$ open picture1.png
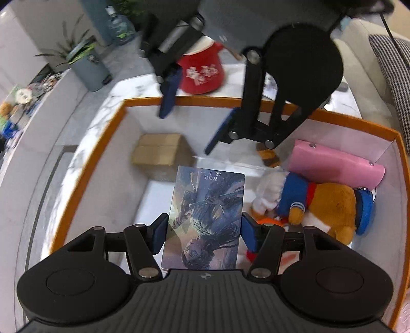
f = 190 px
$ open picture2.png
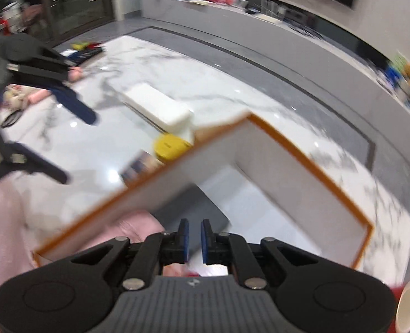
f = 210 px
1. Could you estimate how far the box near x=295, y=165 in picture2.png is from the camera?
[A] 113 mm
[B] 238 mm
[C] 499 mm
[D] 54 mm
[B] 238 mm
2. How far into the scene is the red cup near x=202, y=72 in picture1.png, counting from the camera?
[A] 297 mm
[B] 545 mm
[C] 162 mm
[A] 297 mm
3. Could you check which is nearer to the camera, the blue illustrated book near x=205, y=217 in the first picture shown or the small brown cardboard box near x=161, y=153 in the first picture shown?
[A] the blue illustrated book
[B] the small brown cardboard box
[A] the blue illustrated book
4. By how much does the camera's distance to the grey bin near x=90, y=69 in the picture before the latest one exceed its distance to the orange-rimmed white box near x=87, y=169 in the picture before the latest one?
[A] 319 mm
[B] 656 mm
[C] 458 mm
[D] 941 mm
[D] 941 mm
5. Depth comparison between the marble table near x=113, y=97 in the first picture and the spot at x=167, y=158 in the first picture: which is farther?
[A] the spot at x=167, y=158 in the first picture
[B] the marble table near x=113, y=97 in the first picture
[B] the marble table near x=113, y=97 in the first picture
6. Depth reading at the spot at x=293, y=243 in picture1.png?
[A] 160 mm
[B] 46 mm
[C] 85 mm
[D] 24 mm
[C] 85 mm
